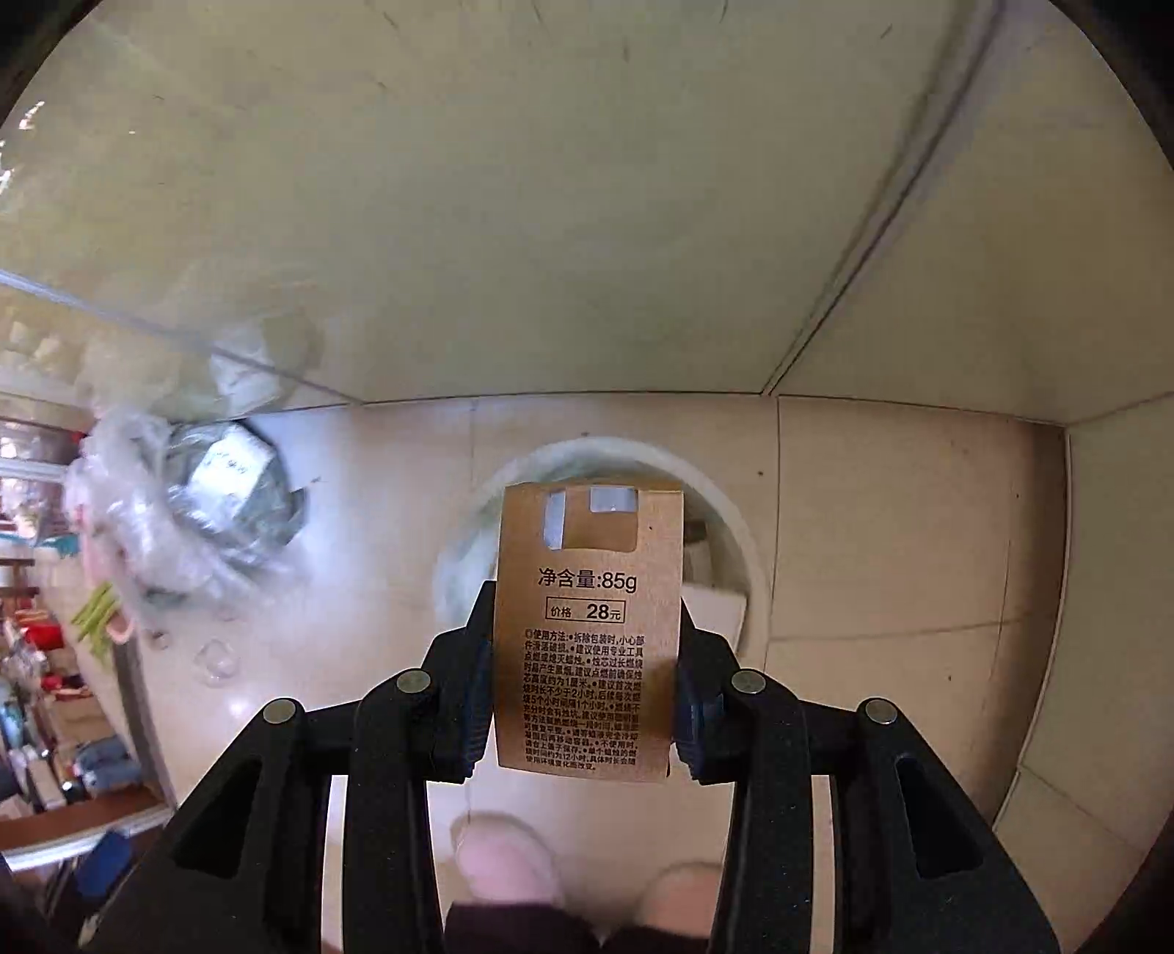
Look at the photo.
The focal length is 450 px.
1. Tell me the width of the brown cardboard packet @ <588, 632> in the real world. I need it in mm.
38
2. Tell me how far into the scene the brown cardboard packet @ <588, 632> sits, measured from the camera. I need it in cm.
9
